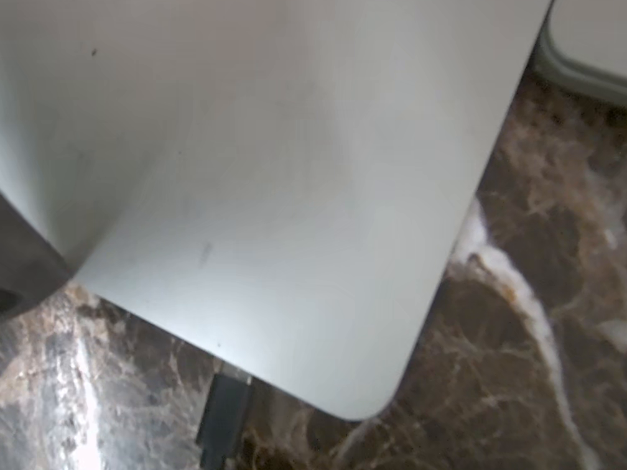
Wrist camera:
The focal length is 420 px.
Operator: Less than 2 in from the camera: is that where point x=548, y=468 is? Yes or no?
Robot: no
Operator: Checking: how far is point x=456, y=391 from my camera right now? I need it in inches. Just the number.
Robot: 4.4
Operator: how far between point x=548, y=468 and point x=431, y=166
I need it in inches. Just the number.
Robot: 2.8
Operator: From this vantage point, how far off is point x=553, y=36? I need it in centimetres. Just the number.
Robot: 11.5
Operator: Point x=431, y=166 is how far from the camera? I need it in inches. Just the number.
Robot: 4.3
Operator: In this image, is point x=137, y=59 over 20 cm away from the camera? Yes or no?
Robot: no
